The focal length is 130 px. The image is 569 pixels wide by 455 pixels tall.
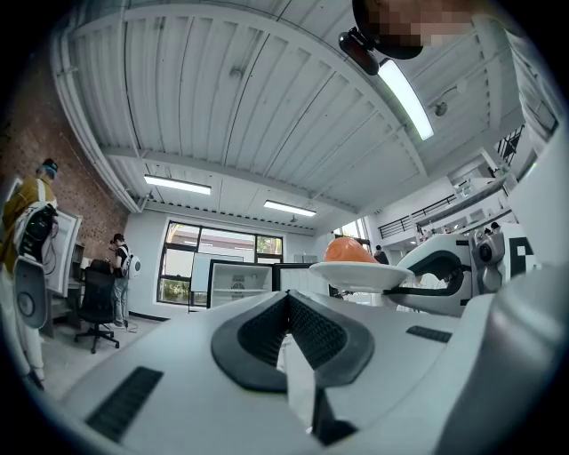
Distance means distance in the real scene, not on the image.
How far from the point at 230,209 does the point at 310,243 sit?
306.0cm

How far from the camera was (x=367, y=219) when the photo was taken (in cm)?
767.8

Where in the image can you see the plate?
(360, 273)

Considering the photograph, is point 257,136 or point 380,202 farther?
point 380,202

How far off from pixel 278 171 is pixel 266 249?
8.908 ft

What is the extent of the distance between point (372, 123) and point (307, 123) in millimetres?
901

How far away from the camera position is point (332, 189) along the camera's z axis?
2754mm

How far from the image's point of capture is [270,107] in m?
1.25

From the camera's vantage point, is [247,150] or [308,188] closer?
[247,150]

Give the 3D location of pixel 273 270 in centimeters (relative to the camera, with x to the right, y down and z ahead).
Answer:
(-8.6, 29.3, 86.8)

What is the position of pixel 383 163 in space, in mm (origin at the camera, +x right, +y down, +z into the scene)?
(1770, -1165, 2000)

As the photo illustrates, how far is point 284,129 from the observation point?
152.7 centimetres

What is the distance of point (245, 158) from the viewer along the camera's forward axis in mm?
1930

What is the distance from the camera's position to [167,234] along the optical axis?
3041mm

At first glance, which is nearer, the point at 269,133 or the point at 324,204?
the point at 269,133

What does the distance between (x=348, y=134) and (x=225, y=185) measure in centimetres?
231.2

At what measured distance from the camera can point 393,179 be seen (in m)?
2.39

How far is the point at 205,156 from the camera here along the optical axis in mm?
1793
